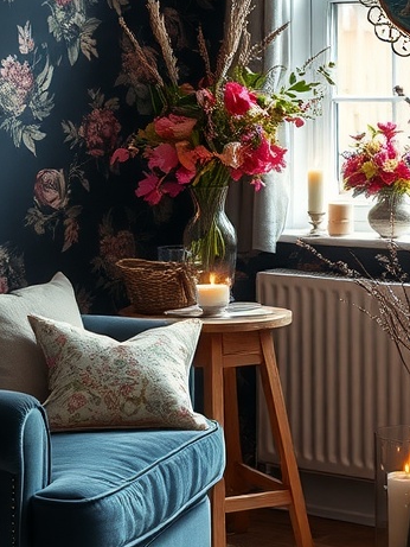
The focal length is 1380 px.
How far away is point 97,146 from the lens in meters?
4.57

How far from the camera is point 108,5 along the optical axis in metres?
4.56

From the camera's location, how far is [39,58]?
432 cm

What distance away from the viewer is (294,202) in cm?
482

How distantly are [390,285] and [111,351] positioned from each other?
1.21 meters

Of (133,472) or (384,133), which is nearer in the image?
(133,472)

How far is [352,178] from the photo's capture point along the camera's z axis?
438 cm

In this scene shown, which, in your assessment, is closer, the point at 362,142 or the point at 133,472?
the point at 133,472

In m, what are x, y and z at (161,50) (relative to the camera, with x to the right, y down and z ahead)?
(-0.14, -0.75, 4.59)

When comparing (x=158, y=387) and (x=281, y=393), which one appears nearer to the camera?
(x=158, y=387)

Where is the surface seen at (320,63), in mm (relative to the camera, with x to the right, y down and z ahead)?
(399, -723, 4738)

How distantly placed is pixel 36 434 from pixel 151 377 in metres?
0.66

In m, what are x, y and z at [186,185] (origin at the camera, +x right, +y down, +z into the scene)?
(-0.06, -0.27, 4.27)

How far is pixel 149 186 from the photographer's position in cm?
416

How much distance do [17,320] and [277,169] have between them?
992mm

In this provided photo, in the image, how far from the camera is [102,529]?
2881 mm

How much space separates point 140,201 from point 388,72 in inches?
37.2

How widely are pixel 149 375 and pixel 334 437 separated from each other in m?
1.26

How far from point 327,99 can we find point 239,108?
0.78 m

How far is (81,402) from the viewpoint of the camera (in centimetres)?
345

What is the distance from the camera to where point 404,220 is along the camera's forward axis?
4.40m
